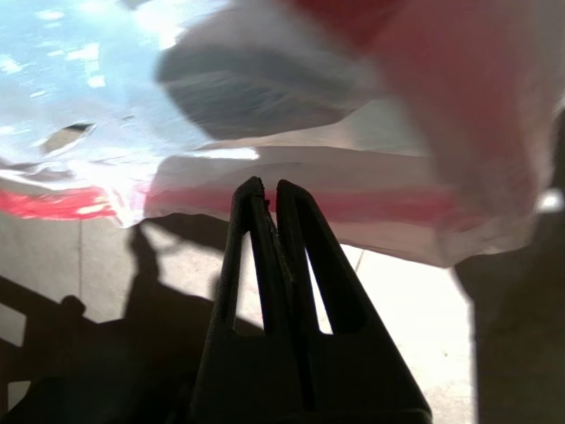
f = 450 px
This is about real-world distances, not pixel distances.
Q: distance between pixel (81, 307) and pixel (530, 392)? about 50.5 centimeters
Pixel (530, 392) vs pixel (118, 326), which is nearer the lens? pixel (530, 392)
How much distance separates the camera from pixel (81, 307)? about 55.4 centimeters
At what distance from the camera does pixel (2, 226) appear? about 52.8 centimeters
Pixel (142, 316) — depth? about 53.5 centimeters
